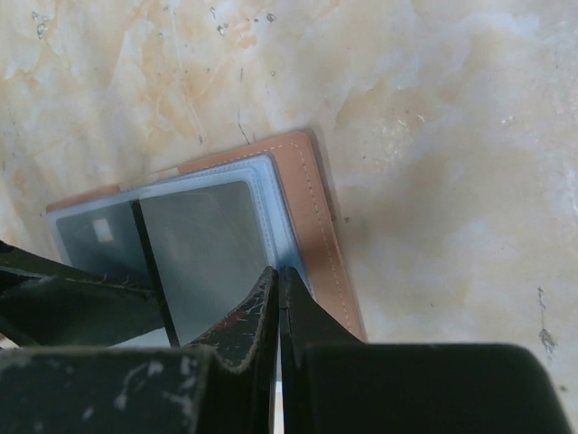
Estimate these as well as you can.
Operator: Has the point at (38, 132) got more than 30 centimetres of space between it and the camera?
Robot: no
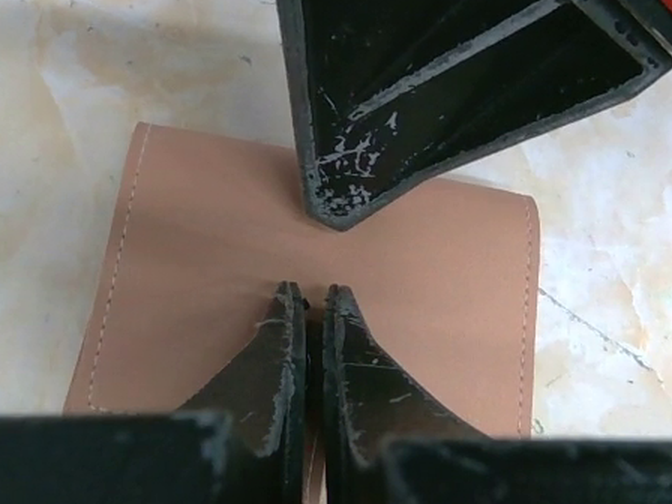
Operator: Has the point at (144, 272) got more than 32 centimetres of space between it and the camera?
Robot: no
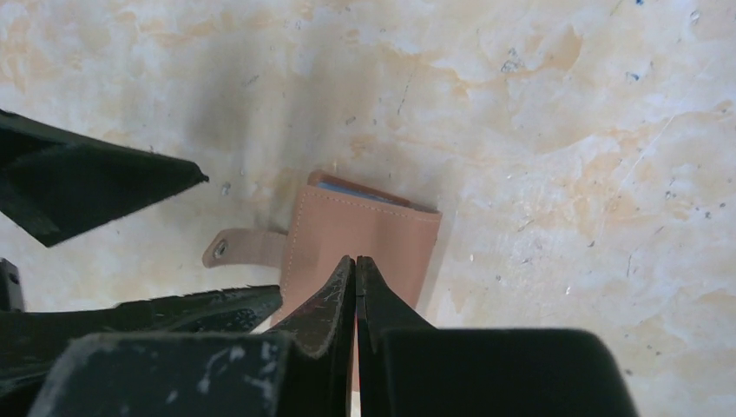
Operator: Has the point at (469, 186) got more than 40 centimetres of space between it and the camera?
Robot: no
